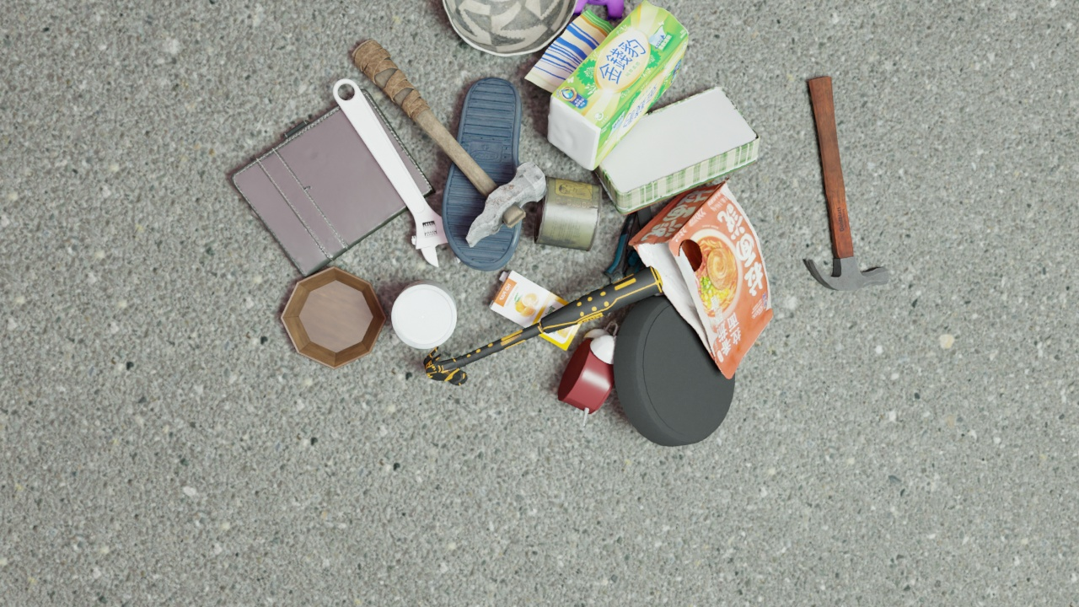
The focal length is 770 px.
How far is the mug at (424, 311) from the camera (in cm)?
99.2
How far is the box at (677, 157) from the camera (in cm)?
101.9
